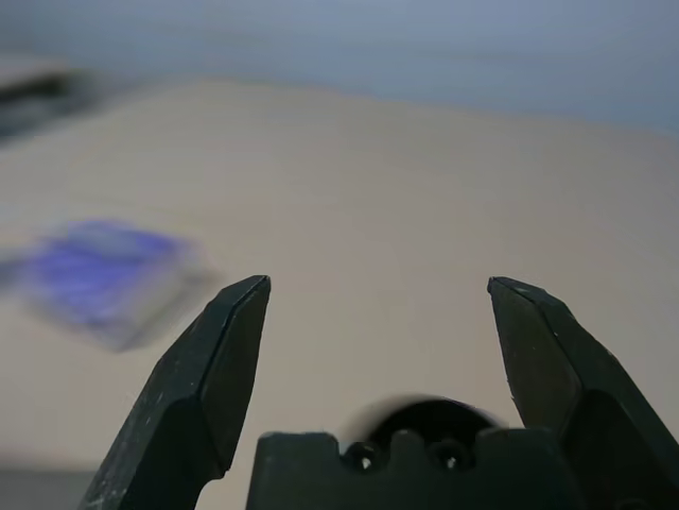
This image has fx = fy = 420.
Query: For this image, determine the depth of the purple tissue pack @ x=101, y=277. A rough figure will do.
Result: 0.35 m
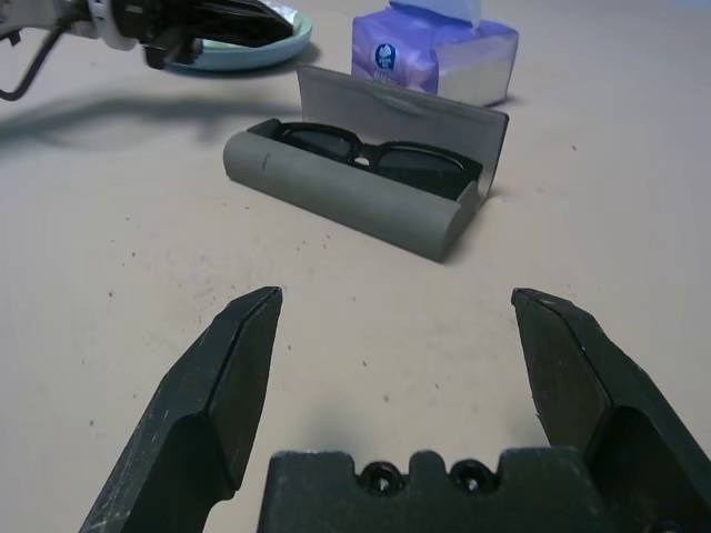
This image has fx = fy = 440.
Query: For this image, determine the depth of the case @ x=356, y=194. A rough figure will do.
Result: 0.24 m
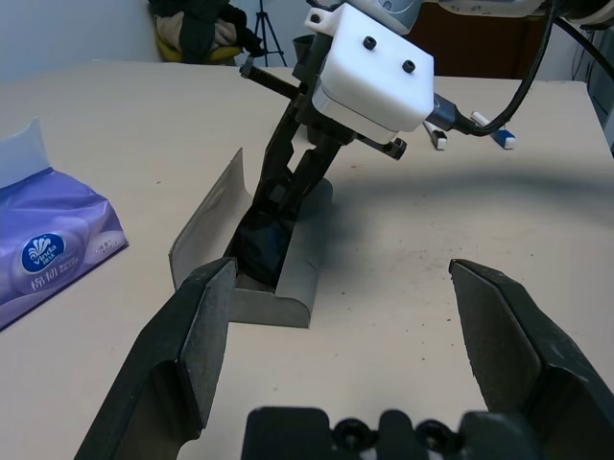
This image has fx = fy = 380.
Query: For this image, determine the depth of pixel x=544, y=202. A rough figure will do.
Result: 0.33 m
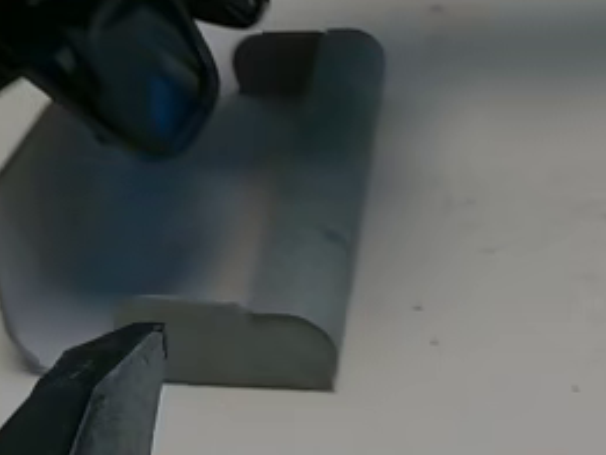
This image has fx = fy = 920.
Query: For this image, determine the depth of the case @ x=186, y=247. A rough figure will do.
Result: 0.27 m
